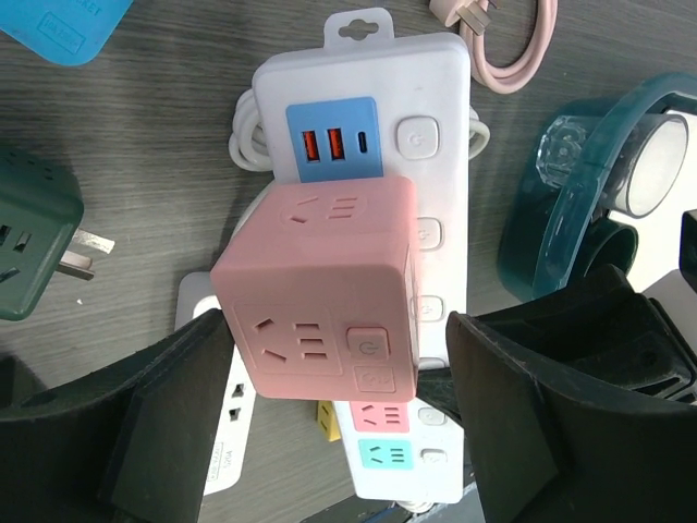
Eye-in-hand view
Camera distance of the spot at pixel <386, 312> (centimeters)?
12.0 cm

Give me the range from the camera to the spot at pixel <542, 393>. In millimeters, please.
77 mm

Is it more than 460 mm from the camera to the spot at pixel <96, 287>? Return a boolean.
false

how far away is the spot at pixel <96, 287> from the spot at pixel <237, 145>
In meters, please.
0.110 m

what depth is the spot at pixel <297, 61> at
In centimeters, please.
14.2 cm

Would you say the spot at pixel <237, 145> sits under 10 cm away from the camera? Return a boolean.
false

